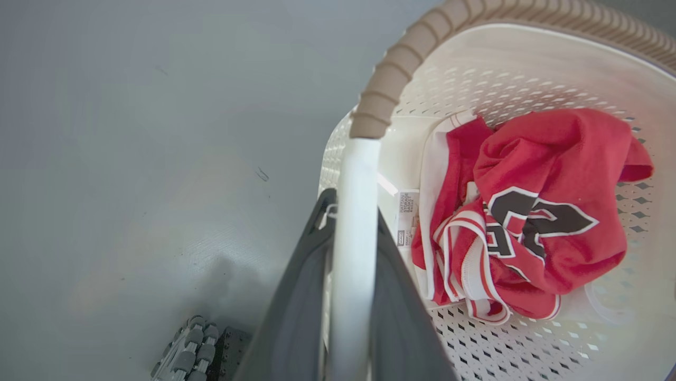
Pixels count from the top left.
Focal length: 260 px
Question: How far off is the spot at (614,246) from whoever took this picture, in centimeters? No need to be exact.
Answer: The spot at (614,246) appears at a camera distance of 14 cm.

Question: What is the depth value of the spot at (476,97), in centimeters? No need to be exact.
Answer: The distance between the lens and the spot at (476,97) is 16 cm.

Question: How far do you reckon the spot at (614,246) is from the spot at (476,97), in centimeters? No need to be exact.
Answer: The spot at (476,97) lies at a distance from the spot at (614,246) of about 12 cm.

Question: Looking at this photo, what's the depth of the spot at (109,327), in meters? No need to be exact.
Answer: The spot at (109,327) sits 0.38 m from the camera.

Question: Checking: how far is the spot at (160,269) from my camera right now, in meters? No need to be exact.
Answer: The spot at (160,269) lies at roughly 0.39 m from the camera.

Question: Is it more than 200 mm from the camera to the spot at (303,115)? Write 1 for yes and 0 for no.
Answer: 1

